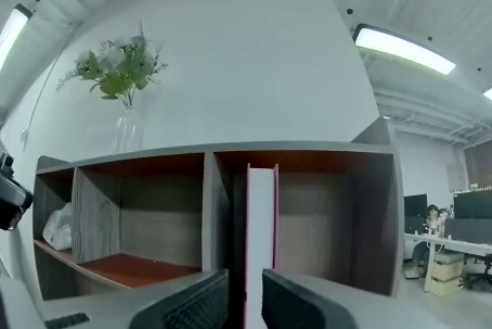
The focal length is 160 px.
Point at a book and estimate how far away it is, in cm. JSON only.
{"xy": [258, 231], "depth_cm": 16.5}
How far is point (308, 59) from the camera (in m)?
0.343
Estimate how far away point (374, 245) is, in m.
0.207
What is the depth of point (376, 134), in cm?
19.9
